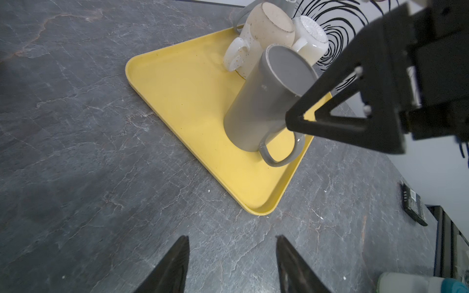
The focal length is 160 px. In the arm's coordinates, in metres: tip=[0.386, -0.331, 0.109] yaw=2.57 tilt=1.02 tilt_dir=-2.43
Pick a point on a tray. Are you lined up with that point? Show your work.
Tray: at (178, 76)
Where the gripper would land if lowered straight down: (192, 244)
Error right in the image ~ -0.045 m
Error up in the image ~ 0.214 m
Image right, in the arm's axes = (cos(yaw), sin(yaw)) = (cos(2.57), sin(2.57)) = (-0.841, 0.541)
Image up, in the arm's axes = (-sin(yaw), cos(yaw)) = (-0.541, -0.841)
Move = error right * image right + error up * image up = -0.045 * (-0.841, 0.541) + 0.214 * (-0.541, -0.841) = (-0.078, -0.204) m
Target = tip + move = (0.386, -0.331) + (-0.078, -0.204) = (0.308, -0.535) m
Length of the move = sqrt((-0.078)**2 + (-0.204)**2) = 0.218 m
Lined up (within 0.02 m)? 0.218 >= 0.02, so no
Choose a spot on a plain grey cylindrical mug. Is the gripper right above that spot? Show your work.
Plain grey cylindrical mug: at (281, 78)
Where the gripper would land if lowered straight down: (192, 244)
Error right in the image ~ 0.048 m
Error up in the image ~ 0.134 m
Image right, in the arm's axes = (cos(yaw), sin(yaw)) = (cos(2.57), sin(2.57)) = (-0.841, 0.541)
Image up, in the arm's axes = (-sin(yaw), cos(yaw)) = (-0.541, -0.841)
Move = error right * image right + error up * image up = 0.048 * (-0.841, 0.541) + 0.134 * (-0.541, -0.841) = (-0.113, -0.087) m
Target = tip + move = (0.386, -0.331) + (-0.113, -0.087) = (0.273, -0.418) m
Length of the move = sqrt((-0.113)**2 + (-0.087)**2) = 0.143 m
Lined up (within 0.02 m)? 0.143 >= 0.02, so no
